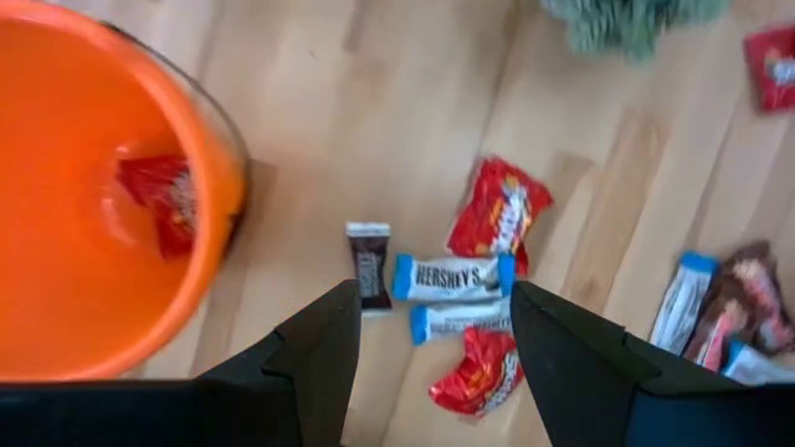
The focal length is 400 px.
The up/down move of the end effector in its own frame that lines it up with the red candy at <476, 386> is 0.162 meters down.
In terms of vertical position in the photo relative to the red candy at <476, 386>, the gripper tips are further up.
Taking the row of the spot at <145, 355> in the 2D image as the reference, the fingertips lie above it.
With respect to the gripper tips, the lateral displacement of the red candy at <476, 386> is 0.046 meters to the right.
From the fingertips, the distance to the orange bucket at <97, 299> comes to 0.237 meters.
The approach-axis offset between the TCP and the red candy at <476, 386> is 0.149 meters.
